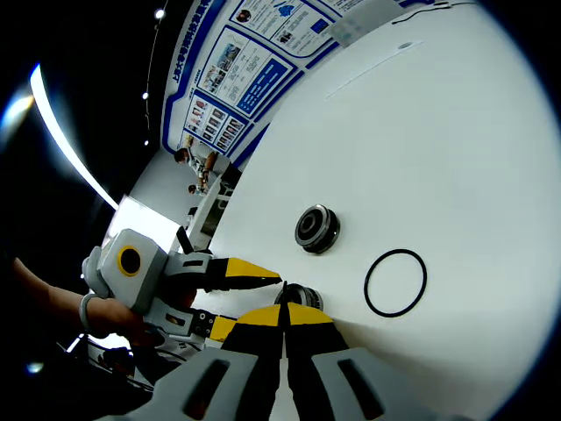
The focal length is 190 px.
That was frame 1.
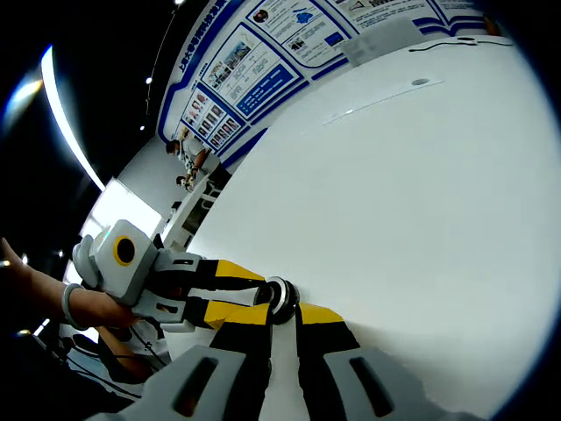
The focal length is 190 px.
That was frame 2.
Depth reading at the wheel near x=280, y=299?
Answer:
about 0.14 m
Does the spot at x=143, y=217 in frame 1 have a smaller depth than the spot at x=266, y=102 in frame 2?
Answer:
nope
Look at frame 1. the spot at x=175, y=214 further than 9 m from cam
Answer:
nope
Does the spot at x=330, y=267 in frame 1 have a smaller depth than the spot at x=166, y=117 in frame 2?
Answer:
yep
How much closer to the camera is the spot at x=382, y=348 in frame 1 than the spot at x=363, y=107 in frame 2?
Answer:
0.22 m
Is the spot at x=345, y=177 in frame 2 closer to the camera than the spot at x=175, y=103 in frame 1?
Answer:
yep
